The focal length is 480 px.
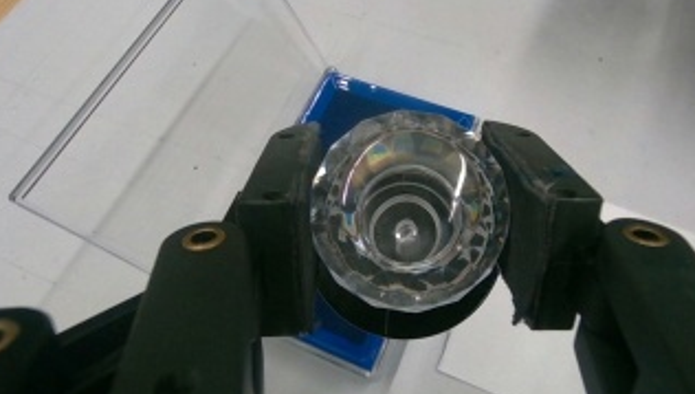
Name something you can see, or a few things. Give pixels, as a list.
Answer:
- faceted clear-topped stamp [410, 208]

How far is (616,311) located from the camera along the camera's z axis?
0.224 feet

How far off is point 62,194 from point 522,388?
0.192m

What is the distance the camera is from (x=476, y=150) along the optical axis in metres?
0.093

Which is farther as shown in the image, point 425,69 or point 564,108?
point 425,69

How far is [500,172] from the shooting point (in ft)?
0.308

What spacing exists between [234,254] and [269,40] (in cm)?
20.7

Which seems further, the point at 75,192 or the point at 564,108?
the point at 564,108

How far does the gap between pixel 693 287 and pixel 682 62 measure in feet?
0.839

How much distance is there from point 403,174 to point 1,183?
10.48 inches

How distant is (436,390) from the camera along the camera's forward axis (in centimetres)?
20.1

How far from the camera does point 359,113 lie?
0.246 m

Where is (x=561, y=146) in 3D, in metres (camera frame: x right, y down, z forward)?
(0.112, -0.027, 0.242)

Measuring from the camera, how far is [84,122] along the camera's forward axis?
0.167m

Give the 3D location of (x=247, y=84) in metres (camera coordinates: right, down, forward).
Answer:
(-0.058, -0.065, 0.280)

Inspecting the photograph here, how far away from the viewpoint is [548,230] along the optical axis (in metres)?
0.079

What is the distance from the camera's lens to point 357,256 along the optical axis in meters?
0.091

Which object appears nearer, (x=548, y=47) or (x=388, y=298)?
(x=388, y=298)
